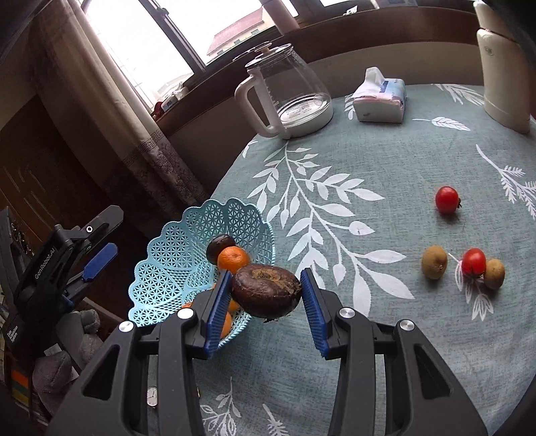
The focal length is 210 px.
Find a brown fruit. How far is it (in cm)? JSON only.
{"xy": [267, 291], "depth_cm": 10.1}
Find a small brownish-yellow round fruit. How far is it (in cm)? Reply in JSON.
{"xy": [434, 256], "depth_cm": 12.9}
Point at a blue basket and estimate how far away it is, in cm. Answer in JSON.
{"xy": [176, 270], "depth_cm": 28.8}
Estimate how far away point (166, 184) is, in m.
1.00
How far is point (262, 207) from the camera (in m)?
0.31
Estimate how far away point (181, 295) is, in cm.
26.5
